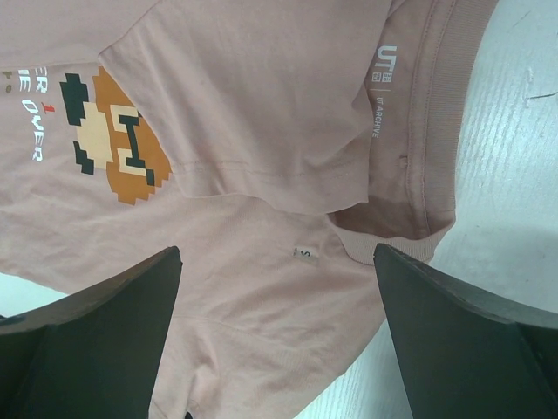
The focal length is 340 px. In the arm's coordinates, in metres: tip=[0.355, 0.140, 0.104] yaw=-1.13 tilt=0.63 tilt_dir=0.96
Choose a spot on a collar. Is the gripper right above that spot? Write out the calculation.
Collar: pixel (418, 140)
Where the gripper would land: (317, 203)
Gap right in the image ≈ 0.055 m
Gap up in the image ≈ 0.038 m
Image right, in the arm's axes = (cos(yaw), sin(yaw)) = (cos(-1.13), sin(-1.13)) = (0.427, -0.904)
Image up, in the arm's axes = (-sin(yaw), cos(yaw)) = (0.904, 0.427)
Move = gap right * image right + gap up * image up = 0.055 * (0.427, -0.904) + 0.038 * (0.904, 0.427) = (0.058, -0.033) m
Target = tip + move = (0.355, 0.140) + (0.058, -0.033) = (0.413, 0.107) m
Length of the move = sqrt(0.058^2 + (-0.033)^2) = 0.067 m
Lined up (within 0.02 m)? 0.067 >= 0.02, so no
